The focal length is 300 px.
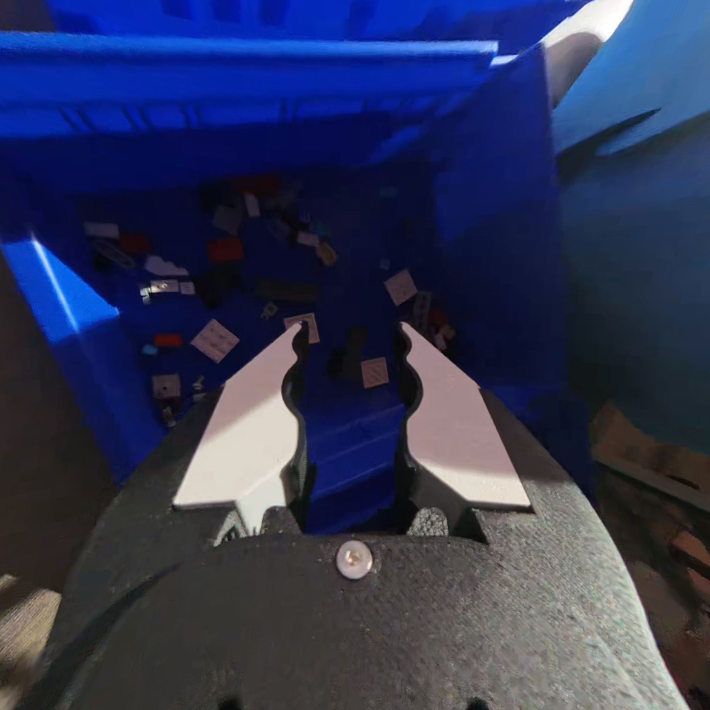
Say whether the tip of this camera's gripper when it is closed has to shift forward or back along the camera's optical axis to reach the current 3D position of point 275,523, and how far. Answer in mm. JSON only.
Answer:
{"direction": "back", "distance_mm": 95}

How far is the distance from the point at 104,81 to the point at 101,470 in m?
0.231

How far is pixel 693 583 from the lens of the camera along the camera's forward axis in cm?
147.8

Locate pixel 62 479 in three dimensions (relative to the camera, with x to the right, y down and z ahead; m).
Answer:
(-0.205, 0.087, 0.209)

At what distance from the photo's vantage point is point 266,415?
0.083m

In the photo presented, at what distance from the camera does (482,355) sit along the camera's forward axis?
26.8cm

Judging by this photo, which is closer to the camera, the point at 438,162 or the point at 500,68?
the point at 500,68

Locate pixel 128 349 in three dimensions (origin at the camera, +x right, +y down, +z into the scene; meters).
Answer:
(-0.149, -0.004, 0.197)

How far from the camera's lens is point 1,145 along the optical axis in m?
0.132

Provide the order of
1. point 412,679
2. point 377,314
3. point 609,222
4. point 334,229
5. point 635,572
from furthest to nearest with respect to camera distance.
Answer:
1. point 635,572
2. point 377,314
3. point 334,229
4. point 609,222
5. point 412,679

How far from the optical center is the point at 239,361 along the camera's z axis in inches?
9.02

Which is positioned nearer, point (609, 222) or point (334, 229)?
point (609, 222)

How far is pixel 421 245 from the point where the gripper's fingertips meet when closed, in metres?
0.153

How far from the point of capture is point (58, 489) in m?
0.209

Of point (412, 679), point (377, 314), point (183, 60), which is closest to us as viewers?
point (412, 679)

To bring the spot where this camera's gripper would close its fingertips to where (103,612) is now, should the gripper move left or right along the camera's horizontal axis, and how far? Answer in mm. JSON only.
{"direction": "left", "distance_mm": 38}

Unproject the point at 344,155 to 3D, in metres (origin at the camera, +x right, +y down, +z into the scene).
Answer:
(-0.008, -0.142, 0.212)

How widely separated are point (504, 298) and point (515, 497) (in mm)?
201

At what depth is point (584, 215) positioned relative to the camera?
7.19 inches

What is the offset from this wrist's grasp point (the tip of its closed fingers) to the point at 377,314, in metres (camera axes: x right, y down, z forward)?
(0.021, -0.020, 0.108)

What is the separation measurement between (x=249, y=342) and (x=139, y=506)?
178 mm

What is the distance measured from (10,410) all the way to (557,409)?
0.372 meters

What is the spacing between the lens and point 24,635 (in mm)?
278

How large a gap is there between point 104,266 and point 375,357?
0.202m

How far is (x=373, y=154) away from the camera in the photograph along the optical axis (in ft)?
0.725

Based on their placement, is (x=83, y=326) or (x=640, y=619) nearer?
(x=640, y=619)

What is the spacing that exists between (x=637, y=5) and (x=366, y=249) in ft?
0.823
